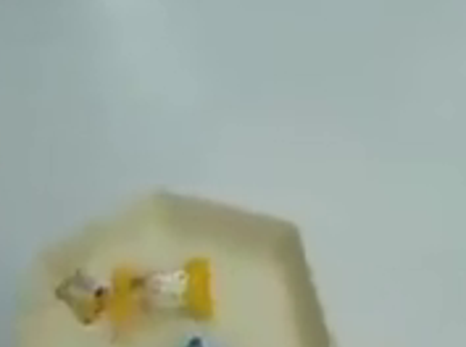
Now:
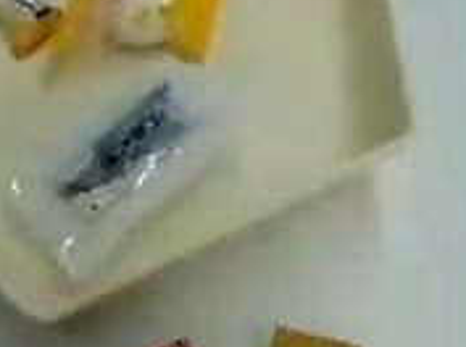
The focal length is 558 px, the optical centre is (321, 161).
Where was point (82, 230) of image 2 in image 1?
out of view
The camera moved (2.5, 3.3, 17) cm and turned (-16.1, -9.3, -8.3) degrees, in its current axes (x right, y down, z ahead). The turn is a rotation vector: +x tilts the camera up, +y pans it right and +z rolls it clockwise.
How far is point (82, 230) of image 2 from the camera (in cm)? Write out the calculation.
Same point in image 1: out of view, so can't triangulate
Depth ~ 15.9 cm
